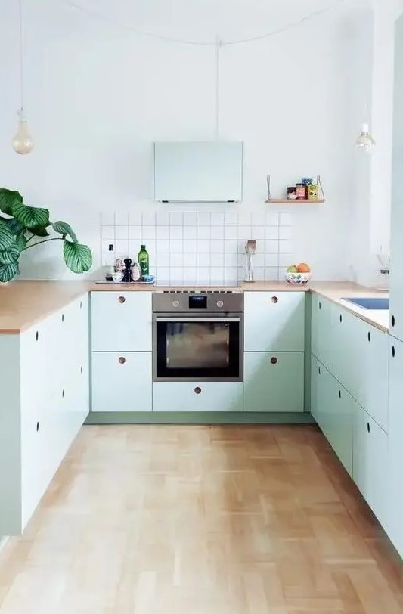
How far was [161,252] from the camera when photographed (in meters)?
4.59

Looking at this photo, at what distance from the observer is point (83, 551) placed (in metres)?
2.44

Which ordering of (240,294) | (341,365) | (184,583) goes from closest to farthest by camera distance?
(184,583) < (341,365) < (240,294)

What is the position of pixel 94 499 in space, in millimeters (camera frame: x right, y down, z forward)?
(-488, 875, 2934)

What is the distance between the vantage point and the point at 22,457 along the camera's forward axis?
2.24 metres

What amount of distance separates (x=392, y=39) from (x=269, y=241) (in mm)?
1511

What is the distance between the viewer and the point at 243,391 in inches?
160

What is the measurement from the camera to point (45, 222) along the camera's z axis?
162 inches

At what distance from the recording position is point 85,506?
2.86 metres

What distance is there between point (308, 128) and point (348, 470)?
101 inches

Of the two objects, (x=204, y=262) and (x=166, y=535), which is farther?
(x=204, y=262)

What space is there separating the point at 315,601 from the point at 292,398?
2.03 m

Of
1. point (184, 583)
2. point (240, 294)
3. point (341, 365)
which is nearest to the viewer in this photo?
point (184, 583)

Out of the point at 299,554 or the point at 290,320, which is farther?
the point at 290,320

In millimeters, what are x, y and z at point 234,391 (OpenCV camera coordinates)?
(210, 533, 4078)

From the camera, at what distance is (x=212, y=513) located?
9.17ft

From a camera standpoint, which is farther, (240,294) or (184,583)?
(240,294)

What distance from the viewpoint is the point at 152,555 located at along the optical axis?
242cm

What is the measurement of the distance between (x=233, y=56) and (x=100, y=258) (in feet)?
5.50

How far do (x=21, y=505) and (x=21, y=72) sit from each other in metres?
3.23

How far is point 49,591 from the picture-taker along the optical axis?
2.16 m

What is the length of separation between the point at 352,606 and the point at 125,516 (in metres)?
1.06

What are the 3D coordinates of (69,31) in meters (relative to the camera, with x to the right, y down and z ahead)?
(-0.90, -1.88, 4.41)
